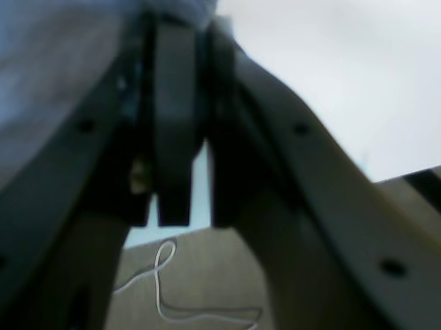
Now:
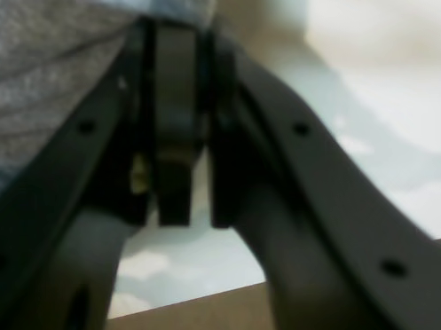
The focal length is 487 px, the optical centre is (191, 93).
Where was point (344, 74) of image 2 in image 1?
hidden
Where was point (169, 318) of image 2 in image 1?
hidden
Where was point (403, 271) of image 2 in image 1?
on the gripper
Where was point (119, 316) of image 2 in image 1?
out of view
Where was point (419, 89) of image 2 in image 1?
hidden
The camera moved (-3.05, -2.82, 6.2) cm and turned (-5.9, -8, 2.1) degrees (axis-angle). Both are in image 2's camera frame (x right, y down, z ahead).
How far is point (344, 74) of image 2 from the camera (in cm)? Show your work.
Same point in image 1: hidden, so can't triangulate
Estimated depth: about 17.2 cm
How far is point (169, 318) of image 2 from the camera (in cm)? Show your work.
Same point in image 1: hidden, so can't triangulate
Estimated depth: about 22.1 cm
